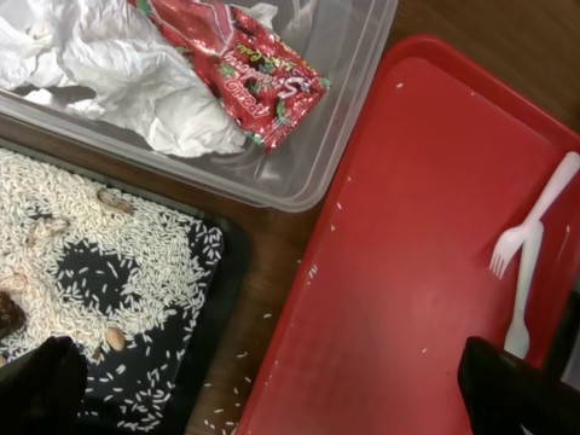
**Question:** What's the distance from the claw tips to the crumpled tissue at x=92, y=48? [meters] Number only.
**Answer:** 0.198

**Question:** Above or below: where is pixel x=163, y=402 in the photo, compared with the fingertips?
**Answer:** below

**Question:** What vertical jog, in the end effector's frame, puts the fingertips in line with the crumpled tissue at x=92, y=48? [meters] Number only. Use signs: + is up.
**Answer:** 0.062

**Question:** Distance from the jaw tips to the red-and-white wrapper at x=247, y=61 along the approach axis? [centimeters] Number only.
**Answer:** 18.1

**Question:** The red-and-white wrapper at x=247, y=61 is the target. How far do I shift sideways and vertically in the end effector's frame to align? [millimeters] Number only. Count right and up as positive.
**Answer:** (-15, 54)

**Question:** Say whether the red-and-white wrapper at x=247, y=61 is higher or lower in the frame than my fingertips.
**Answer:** higher

